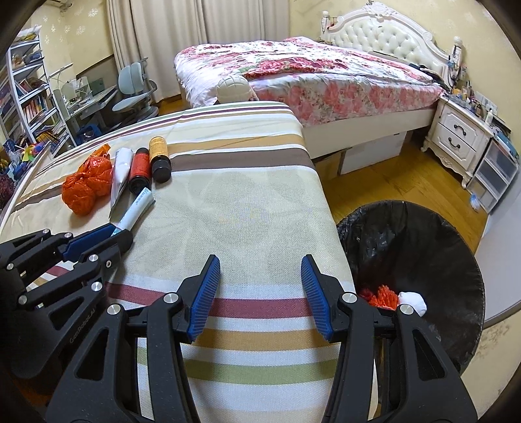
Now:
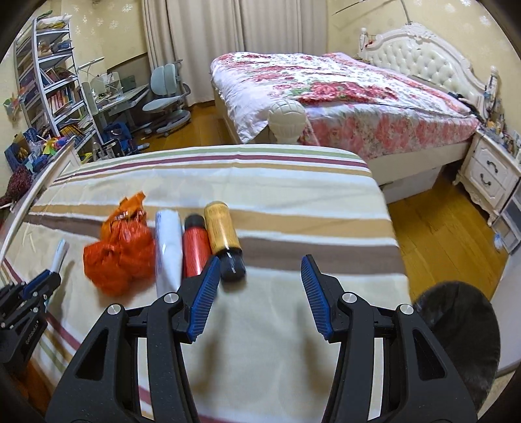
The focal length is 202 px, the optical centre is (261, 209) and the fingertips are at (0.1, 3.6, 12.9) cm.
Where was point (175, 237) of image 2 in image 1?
[126, 160]
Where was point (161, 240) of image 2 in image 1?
[117, 162]
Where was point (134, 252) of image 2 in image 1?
[98, 174]
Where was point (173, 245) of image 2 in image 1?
[124, 164]
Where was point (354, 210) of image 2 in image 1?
[265, 132]
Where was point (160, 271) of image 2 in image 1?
[113, 183]
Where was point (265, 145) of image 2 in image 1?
[204, 107]
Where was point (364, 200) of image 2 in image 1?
[277, 126]
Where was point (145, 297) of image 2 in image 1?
[104, 209]
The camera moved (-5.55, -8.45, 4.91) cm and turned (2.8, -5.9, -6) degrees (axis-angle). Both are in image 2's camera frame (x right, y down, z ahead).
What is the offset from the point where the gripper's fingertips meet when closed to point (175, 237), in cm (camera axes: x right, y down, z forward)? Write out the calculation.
Same point in image 1: (126, 160)
Lens distortion: too large to triangulate
Estimated depth ≈ 15.6 cm
Right of the camera ≈ -7.2 cm
Down from the camera ≈ 2.3 cm
Offset = (right, down, depth) − fingertips = (-7.2, 2.3, 15.6) − (0.1, 3.6, 12.9) = (-7.3, -1.3, 2.7) cm
Between the fingers? no
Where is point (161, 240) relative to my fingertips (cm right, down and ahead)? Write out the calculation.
Same point in image 1: (117, 162)
Lens distortion: too large to triangulate
Estimated depth ≈ 14.9 cm
Right of the camera ≈ -8.1 cm
Down from the camera ≈ 2.5 cm
Offset = (right, down, depth) − fingertips = (-8.1, 2.5, 14.9) − (0.1, 3.6, 12.9) = (-8.2, -1.1, 2.0) cm
Between the fingers? no
